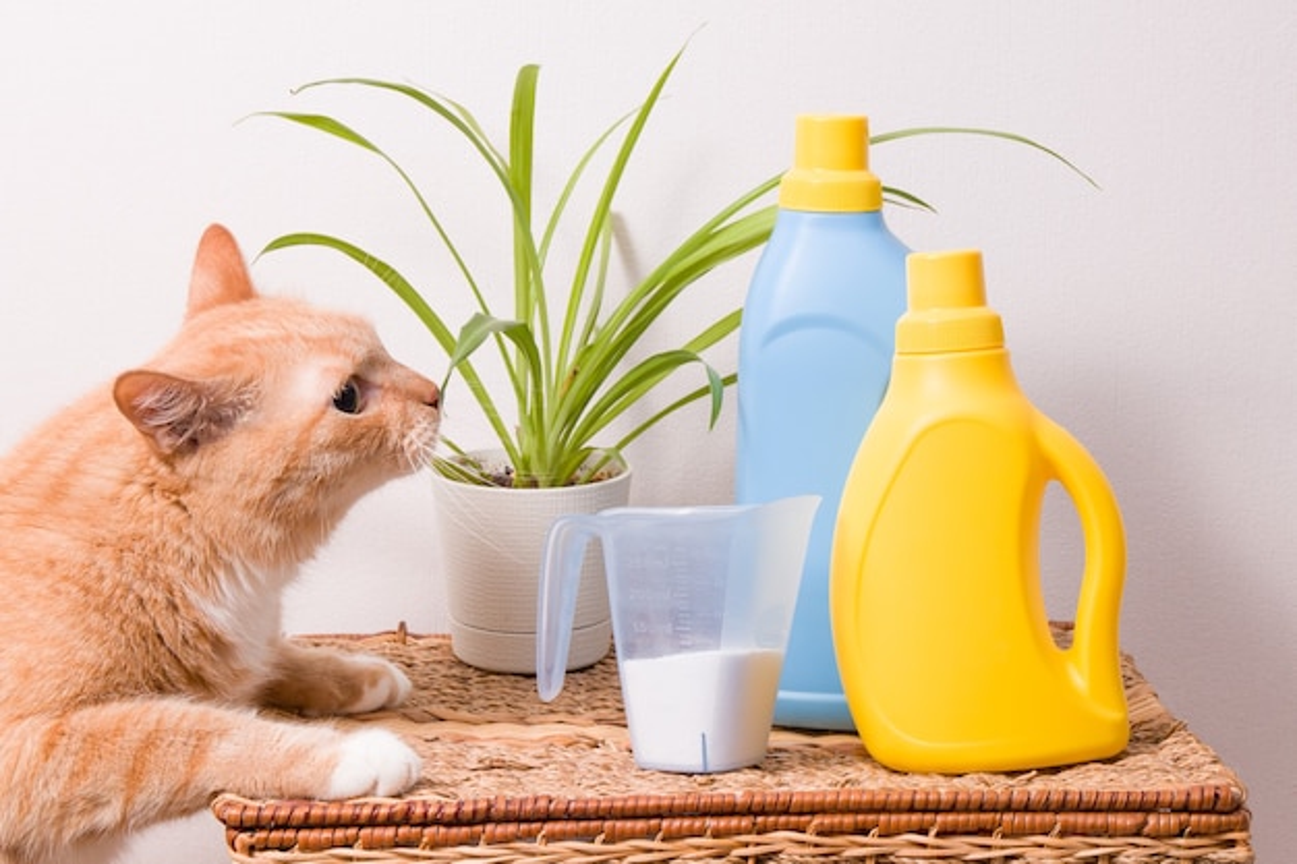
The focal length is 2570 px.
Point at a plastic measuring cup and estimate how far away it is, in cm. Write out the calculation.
Position in the image: (684, 622)
Edge pixels: (672, 508), (703, 771)
Apparent size = sqrt((703 - 672)^2 + (771 - 508)^2) = 265 px
Real size: about 12.6 cm
Depth = focal length * real size / apparent size = 2570 * 12.6 / 265 = 122.2 cm
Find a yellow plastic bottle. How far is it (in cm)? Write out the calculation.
Position in the image: (970, 558)
Edge pixels: (937, 255), (995, 769)
Apparent size = sqrt((995 - 937)^2 + (769 - 255)^2) = 517 px
Real size: about 24.3 cm
Depth = focal length * real size / apparent size = 2570 * 24.3 / 517 = 120.8 cm
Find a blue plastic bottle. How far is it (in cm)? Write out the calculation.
Position in the image: (819, 373)
Edge pixels: (794, 726), (831, 117)
Apparent size = sqrt((831 - 794)^2 + (726 - 117)^2) = 610 px
Real size: about 30.1 cm
Depth = focal length * real size / apparent size = 2570 * 30.1 / 610 = 126.8 cm
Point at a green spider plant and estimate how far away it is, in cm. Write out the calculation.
Position in the image: (574, 307)
Edge pixels: (264, 114), (730, 376)
Apparent size = sqrt((730 - 264)^2 + (376 - 114)^2) = 535 px
Real size: about 29.2 cm
Depth = focal length * real size / apparent size = 2570 * 29.2 / 535 = 140.3 cm
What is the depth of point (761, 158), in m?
1.509
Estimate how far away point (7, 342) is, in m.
1.545
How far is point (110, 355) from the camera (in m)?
1.545
